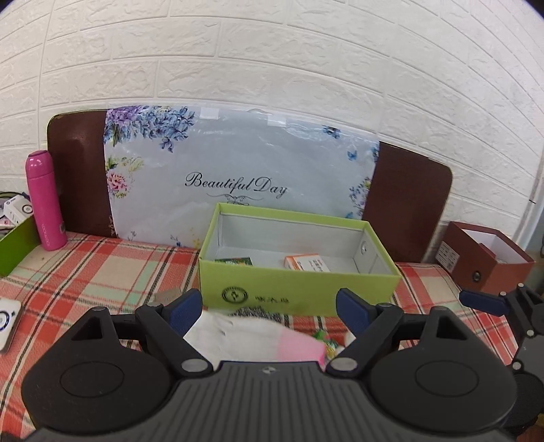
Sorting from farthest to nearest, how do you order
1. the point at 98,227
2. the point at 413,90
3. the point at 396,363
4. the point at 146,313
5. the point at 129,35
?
the point at 98,227 > the point at 413,90 > the point at 129,35 > the point at 146,313 > the point at 396,363

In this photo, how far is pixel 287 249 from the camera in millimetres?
478

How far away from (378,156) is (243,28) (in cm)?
32.4

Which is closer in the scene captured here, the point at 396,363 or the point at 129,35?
the point at 396,363

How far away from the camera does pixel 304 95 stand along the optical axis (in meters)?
0.377

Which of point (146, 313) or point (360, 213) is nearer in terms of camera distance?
point (146, 313)

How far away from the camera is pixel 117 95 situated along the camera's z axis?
0.343 m

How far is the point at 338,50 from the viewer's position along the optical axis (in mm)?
338

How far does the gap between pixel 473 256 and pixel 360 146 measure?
0.352m

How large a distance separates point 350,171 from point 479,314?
418mm

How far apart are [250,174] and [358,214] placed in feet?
0.717

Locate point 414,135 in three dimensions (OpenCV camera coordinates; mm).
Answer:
(288, -188, 416)

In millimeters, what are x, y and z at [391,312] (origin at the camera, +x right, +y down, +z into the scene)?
(49, 33, 89)

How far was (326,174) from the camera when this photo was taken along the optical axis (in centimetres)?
42.2

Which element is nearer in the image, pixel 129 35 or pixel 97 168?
pixel 129 35

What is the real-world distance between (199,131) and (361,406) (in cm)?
40.5

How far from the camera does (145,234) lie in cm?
45.7

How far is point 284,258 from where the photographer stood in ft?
1.468

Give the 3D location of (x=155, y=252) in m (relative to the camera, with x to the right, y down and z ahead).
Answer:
(-0.208, 0.042, 0.432)

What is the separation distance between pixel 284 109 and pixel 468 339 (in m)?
0.407

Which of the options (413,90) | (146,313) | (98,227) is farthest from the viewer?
(98,227)

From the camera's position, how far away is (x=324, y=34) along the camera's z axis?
1.059ft

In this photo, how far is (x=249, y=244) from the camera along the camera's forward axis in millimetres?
474
